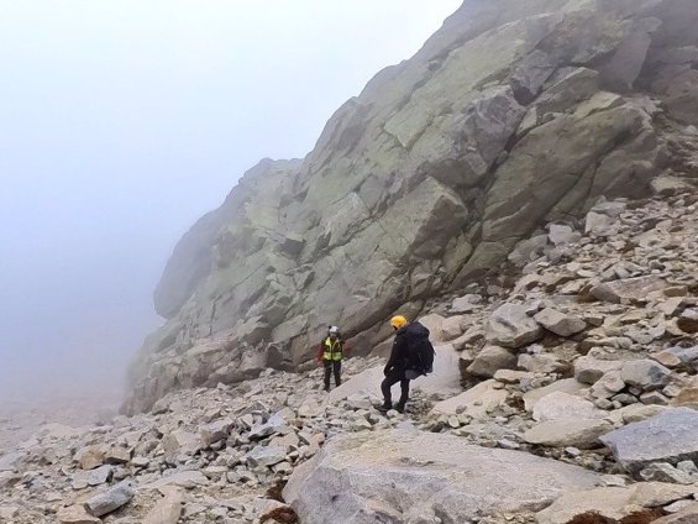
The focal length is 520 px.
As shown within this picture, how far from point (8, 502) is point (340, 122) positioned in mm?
32032

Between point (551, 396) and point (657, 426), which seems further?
point (551, 396)

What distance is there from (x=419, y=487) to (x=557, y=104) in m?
24.5

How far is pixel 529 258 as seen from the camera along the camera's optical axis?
23.6m

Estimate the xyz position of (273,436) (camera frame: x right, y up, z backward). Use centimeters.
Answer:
(-188, -436, -1301)

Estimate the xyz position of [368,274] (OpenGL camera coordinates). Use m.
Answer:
(0.98, -0.64, -25.64)

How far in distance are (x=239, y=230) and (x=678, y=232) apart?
26.8m

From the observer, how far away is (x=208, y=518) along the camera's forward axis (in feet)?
29.7

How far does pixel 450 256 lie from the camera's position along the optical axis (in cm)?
2487

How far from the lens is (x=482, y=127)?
26150 millimetres

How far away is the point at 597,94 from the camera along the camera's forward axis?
2651 cm

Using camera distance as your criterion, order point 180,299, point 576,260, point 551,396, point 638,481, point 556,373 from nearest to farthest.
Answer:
point 638,481, point 551,396, point 556,373, point 576,260, point 180,299

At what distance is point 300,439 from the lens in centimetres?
1251

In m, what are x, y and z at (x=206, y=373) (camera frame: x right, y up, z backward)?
(-7.35, -5.79, -27.09)

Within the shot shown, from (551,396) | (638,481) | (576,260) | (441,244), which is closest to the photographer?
(638,481)

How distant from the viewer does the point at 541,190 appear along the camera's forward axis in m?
25.0

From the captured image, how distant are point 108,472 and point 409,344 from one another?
8.10m

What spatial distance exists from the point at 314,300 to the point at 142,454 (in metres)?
13.6

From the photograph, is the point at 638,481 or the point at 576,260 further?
the point at 576,260

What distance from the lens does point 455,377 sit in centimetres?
1587

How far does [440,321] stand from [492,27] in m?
24.8

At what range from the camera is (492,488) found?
680 cm

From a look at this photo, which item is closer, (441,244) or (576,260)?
(576,260)
